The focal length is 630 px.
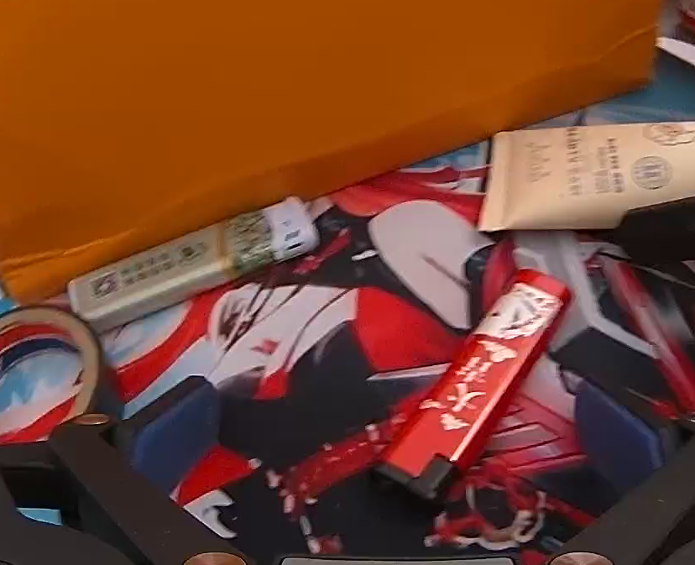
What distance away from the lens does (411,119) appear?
0.218m

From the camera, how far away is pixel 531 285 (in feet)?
0.577

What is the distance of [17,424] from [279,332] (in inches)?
3.36

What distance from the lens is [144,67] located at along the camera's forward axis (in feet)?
0.528

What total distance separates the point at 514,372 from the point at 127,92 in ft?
0.427

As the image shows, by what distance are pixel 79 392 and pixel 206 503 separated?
4.5 centimetres

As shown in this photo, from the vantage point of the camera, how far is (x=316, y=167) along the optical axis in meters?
0.214

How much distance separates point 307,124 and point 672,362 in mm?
136

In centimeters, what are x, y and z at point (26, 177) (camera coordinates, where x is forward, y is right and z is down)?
(16.5, -9.5, -2.9)

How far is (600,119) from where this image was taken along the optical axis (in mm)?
255

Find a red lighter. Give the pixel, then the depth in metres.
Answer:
(475,376), 0.156 metres

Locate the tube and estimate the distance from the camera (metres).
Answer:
(609, 170), 0.195 metres

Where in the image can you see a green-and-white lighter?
(198,263)

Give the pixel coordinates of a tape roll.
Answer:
(22,368)

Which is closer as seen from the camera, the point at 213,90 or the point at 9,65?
the point at 9,65

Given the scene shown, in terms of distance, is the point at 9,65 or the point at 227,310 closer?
the point at 9,65

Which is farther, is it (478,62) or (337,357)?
(478,62)

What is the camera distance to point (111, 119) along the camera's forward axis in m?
0.166

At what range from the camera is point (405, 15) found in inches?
7.36

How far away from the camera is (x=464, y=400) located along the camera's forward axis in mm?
152

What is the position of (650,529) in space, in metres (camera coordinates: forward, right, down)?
(0.065, 0.036, 0.030)
